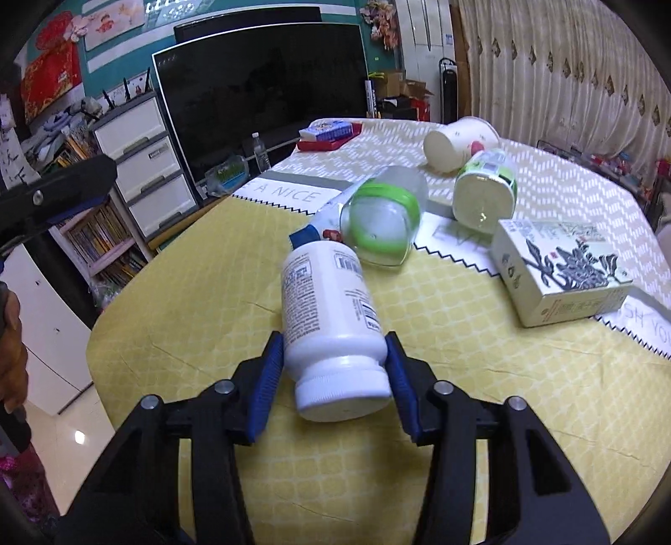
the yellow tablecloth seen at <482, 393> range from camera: 4.3 in
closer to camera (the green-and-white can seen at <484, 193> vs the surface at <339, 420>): the surface at <339, 420>
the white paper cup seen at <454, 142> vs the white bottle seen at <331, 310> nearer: the white bottle
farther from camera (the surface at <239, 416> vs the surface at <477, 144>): the surface at <477, 144>
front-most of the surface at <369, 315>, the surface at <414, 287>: the surface at <369, 315>
